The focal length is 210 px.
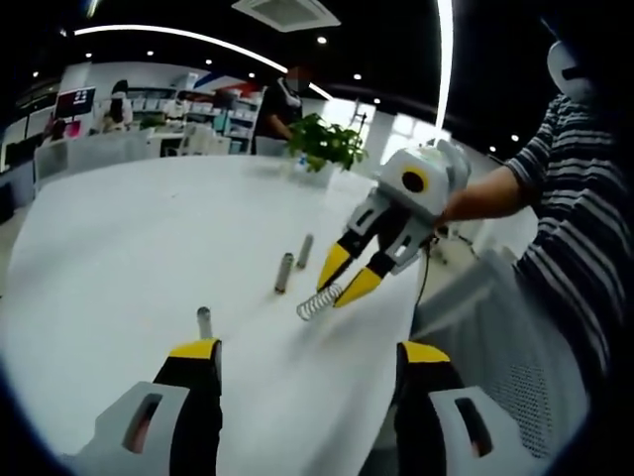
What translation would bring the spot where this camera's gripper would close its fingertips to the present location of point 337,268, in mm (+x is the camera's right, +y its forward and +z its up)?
(18, 79, 37)

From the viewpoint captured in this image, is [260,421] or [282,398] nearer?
[260,421]

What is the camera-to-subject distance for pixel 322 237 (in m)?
0.46

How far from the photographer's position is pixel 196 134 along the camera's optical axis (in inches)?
84.55

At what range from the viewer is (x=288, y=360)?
0.620ft

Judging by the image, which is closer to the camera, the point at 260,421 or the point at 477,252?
the point at 260,421

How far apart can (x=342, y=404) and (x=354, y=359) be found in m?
0.06

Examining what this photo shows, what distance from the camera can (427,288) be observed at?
2010mm

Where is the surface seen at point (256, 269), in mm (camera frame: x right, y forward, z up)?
(-87, 305, -36)

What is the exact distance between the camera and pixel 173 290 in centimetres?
21.6

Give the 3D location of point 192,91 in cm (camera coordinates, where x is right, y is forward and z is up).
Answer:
(-264.8, 307.7, 333.6)

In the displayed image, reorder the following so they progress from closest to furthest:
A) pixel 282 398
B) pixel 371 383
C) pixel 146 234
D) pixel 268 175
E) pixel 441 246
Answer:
pixel 282 398 → pixel 371 383 → pixel 146 234 → pixel 268 175 → pixel 441 246

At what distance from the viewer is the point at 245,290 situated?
10.27 inches

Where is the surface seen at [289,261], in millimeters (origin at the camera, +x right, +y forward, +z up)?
(-30, 253, -19)

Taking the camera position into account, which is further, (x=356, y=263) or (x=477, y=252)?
(x=477, y=252)

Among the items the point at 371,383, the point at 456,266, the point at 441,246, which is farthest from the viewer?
the point at 441,246

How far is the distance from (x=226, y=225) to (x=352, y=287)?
307 millimetres

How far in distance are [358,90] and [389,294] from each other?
5.05 m

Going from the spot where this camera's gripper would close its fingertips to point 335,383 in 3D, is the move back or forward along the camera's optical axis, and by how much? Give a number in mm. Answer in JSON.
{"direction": "forward", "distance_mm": 61}

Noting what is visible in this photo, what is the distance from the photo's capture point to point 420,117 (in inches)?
147.25

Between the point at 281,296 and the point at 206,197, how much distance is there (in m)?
0.38

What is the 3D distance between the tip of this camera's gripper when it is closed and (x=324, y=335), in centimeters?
12.5

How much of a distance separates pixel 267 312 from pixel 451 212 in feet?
0.87

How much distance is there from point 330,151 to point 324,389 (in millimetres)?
881

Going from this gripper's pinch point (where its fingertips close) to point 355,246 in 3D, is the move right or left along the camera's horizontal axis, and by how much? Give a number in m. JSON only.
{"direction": "right", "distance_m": 0.036}

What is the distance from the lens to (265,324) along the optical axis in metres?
0.22

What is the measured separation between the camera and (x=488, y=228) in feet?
10.99
